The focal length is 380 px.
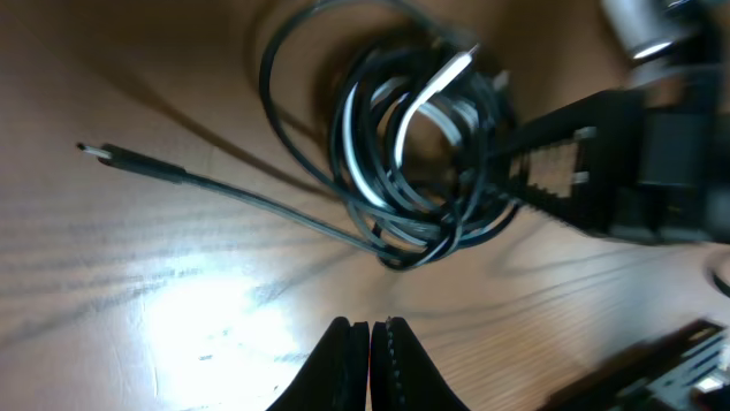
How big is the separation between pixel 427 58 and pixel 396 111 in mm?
34

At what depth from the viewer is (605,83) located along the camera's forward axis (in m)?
0.293

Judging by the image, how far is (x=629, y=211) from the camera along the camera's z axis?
5.39 inches

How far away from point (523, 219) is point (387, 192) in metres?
0.136

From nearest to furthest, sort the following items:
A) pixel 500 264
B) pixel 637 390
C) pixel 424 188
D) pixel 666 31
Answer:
pixel 666 31 → pixel 424 188 → pixel 500 264 → pixel 637 390

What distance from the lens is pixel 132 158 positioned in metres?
0.163

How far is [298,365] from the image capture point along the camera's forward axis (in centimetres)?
21.9

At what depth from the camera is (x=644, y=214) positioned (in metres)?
0.133

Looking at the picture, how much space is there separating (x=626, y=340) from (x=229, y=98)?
1.450 ft

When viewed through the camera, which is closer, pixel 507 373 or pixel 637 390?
pixel 507 373

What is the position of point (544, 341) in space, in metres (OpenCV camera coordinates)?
(0.155, 0.118, 0.321)

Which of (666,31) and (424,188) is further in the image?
(424,188)

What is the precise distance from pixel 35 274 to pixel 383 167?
16.1 cm

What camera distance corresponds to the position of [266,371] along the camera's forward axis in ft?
0.692

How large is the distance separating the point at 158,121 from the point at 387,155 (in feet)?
0.358

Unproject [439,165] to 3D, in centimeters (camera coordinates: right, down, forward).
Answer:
(4.7, -2.5, 23.5)

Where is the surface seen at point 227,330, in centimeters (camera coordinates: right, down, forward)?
(-7.2, 6.6, 19.6)

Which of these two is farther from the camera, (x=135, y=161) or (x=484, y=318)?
(x=484, y=318)

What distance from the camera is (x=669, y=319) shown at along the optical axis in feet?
1.376

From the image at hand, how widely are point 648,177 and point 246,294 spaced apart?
0.608ft

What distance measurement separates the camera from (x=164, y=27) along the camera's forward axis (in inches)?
6.27

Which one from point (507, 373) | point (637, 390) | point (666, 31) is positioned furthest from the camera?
point (637, 390)

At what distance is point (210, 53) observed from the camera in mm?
169
